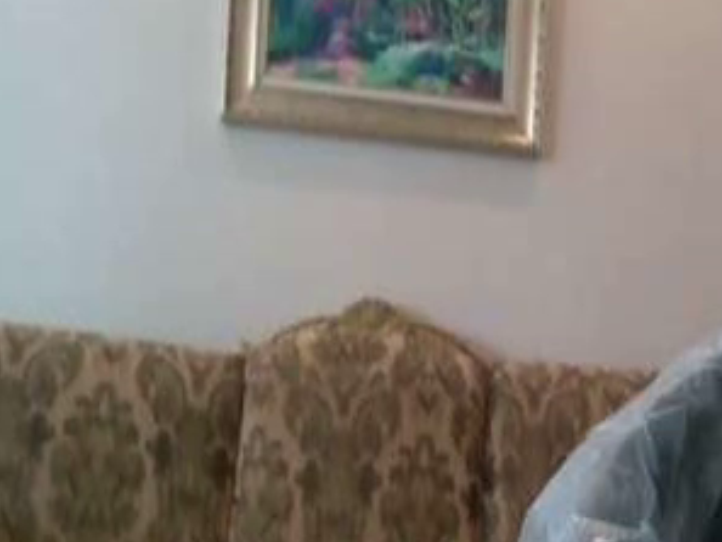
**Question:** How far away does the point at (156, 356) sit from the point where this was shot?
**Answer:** About 1810 millimetres.

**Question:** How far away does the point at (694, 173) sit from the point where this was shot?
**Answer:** About 2023 millimetres.

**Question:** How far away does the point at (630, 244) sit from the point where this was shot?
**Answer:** About 2021 millimetres.

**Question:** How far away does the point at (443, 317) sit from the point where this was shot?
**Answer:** About 2039 millimetres.

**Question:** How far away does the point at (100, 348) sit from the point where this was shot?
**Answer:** About 1803 millimetres.

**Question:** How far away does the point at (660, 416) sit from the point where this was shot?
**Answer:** About 229 millimetres.

